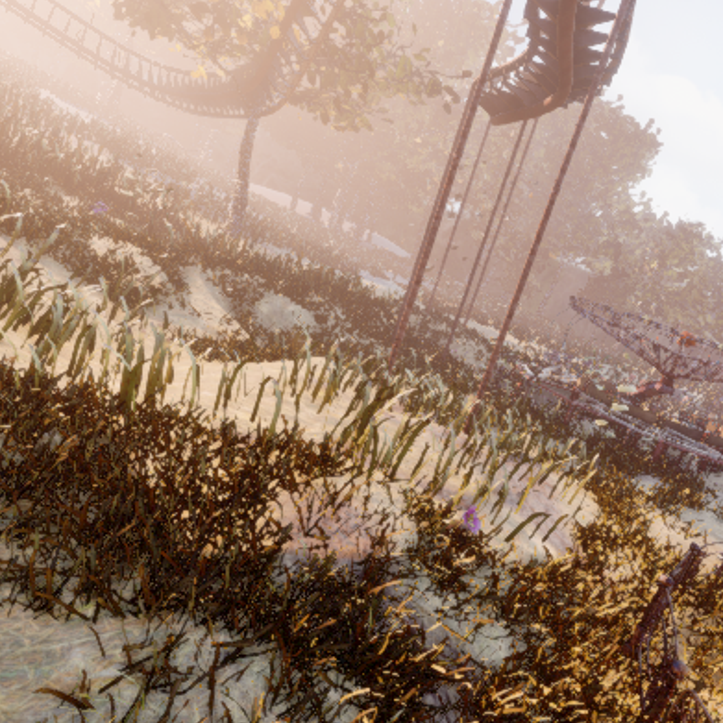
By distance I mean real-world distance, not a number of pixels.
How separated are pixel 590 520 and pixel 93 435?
8.24 metres

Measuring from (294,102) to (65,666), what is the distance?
113 feet

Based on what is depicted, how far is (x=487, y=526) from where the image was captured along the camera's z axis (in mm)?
8315

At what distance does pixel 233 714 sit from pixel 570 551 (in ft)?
20.9

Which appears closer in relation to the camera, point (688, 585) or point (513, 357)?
point (688, 585)

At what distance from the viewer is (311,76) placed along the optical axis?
3009 cm

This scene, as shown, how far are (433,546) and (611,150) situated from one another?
261ft

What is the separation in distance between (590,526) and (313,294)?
1400cm

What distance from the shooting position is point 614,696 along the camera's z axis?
240 inches

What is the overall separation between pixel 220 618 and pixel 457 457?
706 cm

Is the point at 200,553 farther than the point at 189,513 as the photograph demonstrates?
No

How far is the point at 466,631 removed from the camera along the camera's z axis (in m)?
5.44

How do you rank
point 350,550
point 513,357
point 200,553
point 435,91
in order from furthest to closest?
point 435,91
point 513,357
point 350,550
point 200,553

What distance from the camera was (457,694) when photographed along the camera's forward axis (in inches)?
203

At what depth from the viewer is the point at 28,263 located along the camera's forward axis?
1096 centimetres

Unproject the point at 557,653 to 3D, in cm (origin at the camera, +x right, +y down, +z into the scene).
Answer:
(223, 333, 610)

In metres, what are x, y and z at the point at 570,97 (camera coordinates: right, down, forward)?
(5.87, -7.17, 16.79)

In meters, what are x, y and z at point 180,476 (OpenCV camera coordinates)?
(-1.75, 1.18, 6.10)

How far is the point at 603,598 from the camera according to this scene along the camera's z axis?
24.1 ft

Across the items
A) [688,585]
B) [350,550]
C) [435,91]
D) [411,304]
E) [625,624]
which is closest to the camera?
[350,550]

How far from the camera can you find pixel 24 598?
4.42m

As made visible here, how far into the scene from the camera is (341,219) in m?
77.4

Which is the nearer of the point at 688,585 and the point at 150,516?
the point at 150,516
